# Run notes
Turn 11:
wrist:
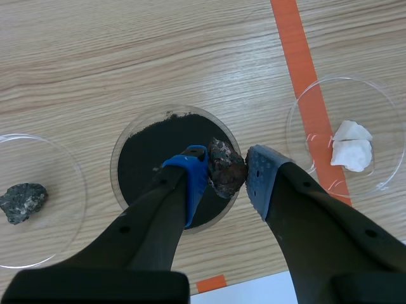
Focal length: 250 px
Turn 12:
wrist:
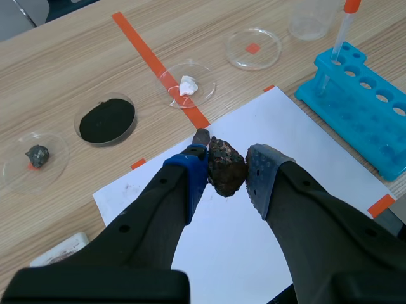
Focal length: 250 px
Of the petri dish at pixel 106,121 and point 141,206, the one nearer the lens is point 141,206.
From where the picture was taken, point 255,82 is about 37.7 cm away.
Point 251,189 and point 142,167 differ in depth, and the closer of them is point 251,189.
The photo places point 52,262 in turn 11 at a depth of 17.4 cm.
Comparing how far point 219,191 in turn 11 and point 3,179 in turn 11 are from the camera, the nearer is point 219,191 in turn 11.
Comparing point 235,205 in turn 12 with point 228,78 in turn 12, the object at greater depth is point 228,78 in turn 12.
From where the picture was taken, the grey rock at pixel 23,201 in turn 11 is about 16.2 cm away.
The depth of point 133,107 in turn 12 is 36.5 cm.
